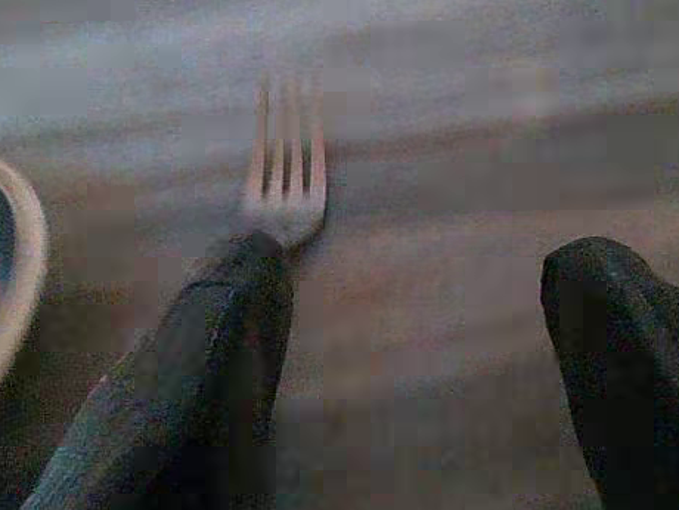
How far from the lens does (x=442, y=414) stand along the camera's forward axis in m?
0.104

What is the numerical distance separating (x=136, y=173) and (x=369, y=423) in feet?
0.335

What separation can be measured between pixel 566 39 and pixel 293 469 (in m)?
0.162

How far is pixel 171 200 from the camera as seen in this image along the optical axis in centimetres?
15.7

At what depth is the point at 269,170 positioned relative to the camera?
0.523 ft

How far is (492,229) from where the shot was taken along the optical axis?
0.442ft

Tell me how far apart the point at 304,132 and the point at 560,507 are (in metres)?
0.117

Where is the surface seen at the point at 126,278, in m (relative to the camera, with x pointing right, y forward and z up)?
(-0.048, 0.137, -0.005)

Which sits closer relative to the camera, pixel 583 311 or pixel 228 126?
pixel 583 311

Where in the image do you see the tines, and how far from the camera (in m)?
(285, 166), 0.160 m

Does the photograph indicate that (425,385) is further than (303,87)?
No

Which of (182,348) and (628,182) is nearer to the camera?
(182,348)

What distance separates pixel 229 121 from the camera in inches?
7.06

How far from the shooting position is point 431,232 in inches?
5.39

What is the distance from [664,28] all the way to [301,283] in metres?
0.151

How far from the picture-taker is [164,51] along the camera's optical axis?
8.72 inches

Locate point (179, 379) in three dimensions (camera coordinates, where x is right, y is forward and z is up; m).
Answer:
(-0.017, 0.064, -0.013)

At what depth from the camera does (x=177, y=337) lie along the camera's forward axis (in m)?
0.070
